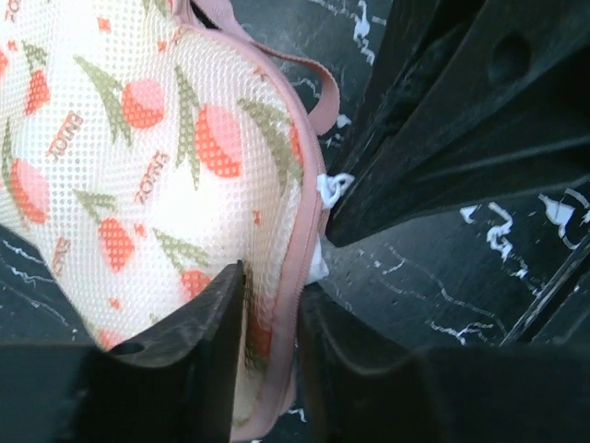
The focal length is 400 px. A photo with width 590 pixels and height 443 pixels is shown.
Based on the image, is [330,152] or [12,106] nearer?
[12,106]

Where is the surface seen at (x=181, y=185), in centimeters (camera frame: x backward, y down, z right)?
(-15.0, -1.4, -4.4)

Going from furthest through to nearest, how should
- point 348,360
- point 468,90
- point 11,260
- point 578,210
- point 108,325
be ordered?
point 578,210, point 11,260, point 108,325, point 468,90, point 348,360

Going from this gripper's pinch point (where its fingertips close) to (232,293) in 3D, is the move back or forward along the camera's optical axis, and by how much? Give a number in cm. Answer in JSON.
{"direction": "back", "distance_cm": 3.0}

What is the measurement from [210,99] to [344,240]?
0.231 ft

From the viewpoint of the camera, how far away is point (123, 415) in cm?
4.4

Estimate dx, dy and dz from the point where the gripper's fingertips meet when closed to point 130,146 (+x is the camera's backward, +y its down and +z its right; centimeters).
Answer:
(-1.2, -5.1, -5.7)

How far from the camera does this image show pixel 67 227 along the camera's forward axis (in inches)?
6.64

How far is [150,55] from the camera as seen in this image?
0.162m

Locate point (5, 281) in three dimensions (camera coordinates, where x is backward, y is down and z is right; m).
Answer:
(-0.238, 0.038, -0.183)

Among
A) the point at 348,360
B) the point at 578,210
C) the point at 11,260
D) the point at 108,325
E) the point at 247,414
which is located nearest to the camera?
the point at 348,360

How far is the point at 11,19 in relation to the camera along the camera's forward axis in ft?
0.575

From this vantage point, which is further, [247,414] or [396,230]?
[396,230]

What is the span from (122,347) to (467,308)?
247 millimetres

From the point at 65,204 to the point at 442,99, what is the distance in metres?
0.155

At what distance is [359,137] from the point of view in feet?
0.380

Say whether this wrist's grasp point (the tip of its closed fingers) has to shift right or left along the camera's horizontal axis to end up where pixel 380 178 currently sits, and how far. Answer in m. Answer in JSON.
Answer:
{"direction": "right", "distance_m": 0.034}

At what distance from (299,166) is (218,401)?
68 millimetres

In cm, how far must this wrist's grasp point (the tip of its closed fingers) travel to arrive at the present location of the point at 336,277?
11.7

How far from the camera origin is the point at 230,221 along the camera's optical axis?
0.467 feet

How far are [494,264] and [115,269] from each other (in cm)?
23.1

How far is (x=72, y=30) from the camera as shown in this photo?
167mm

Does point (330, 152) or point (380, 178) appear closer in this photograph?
point (380, 178)

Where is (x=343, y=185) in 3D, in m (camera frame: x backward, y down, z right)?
(-0.121, -0.011, 0.014)

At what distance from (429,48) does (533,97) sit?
2.9 cm

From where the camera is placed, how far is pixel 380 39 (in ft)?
0.802

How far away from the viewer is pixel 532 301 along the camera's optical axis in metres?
0.273
